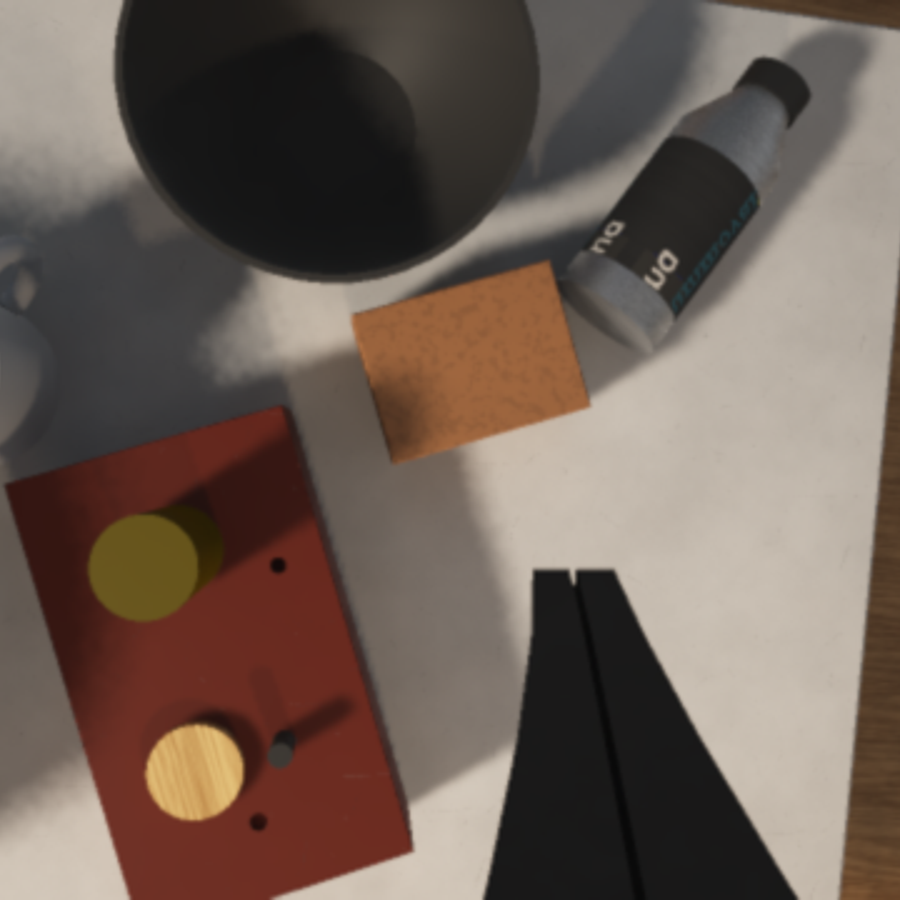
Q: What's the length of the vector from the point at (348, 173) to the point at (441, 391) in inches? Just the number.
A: 4.3
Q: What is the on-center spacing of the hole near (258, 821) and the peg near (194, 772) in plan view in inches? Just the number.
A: 1.2
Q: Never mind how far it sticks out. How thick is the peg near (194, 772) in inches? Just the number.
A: 1.4
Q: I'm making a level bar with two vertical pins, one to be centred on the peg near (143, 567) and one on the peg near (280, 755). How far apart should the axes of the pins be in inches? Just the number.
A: 3.3
